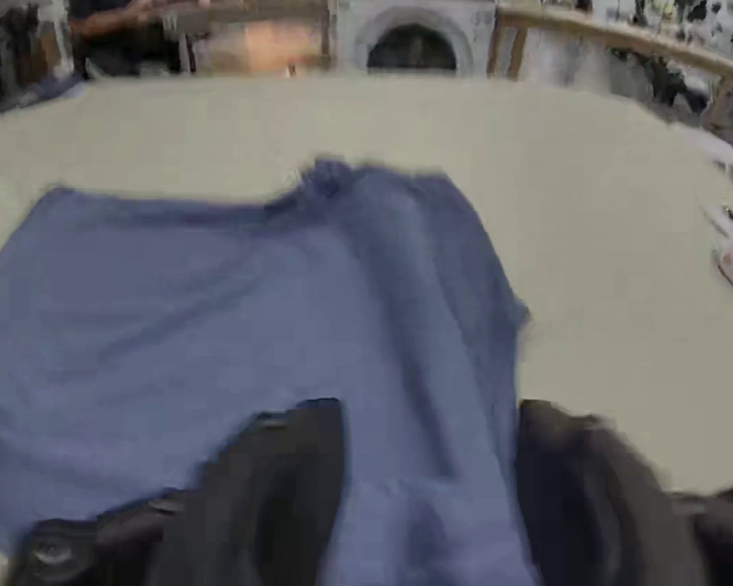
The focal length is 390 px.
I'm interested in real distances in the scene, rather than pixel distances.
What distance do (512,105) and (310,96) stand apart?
1.425ft

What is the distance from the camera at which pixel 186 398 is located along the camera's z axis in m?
0.284

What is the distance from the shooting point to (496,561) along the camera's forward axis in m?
0.185

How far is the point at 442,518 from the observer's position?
8.17 inches

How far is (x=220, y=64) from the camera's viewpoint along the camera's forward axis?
1589 millimetres

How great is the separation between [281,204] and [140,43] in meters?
1.891

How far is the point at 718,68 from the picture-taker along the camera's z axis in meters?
0.995

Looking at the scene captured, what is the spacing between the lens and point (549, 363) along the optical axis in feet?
0.968

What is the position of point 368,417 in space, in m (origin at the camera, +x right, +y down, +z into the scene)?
(0.000, 0.088, 0.272)

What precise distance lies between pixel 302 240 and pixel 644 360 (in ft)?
1.146

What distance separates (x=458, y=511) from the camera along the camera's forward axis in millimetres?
209

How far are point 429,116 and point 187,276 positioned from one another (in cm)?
51.6

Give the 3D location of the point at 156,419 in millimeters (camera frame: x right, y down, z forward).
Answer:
(-161, 100, 270)

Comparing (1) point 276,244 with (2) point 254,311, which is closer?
(2) point 254,311

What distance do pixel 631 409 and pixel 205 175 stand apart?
0.565m

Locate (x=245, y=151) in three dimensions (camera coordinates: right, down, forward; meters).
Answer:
(-0.192, -0.209, 0.563)

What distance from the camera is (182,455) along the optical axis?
251 millimetres

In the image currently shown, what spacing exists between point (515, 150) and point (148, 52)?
198.9 centimetres

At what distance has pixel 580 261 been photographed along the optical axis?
37.5cm

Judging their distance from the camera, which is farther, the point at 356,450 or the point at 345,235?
the point at 345,235

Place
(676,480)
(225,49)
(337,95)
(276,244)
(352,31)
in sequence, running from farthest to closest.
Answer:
1. (225,49)
2. (352,31)
3. (337,95)
4. (276,244)
5. (676,480)

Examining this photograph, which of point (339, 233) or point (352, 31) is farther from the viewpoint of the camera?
point (352, 31)

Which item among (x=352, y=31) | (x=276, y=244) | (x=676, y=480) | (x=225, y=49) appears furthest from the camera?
(x=225, y=49)
